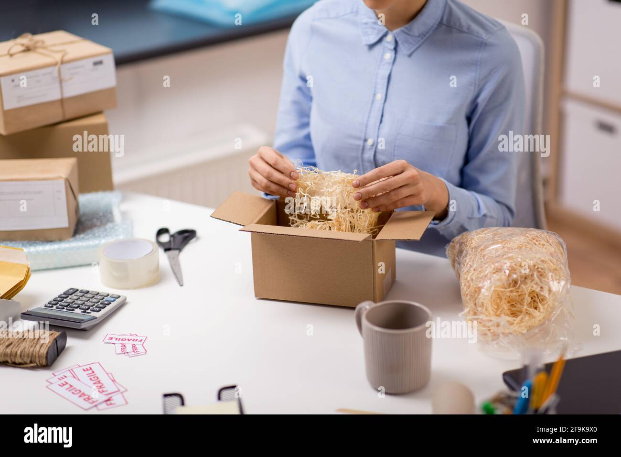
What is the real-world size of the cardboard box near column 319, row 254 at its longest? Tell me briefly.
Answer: Roughly 0.28 m.
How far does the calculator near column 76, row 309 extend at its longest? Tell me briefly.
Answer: Looks like 0.15 m.
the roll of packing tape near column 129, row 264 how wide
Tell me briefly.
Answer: About 0.09 m, judging by the image.
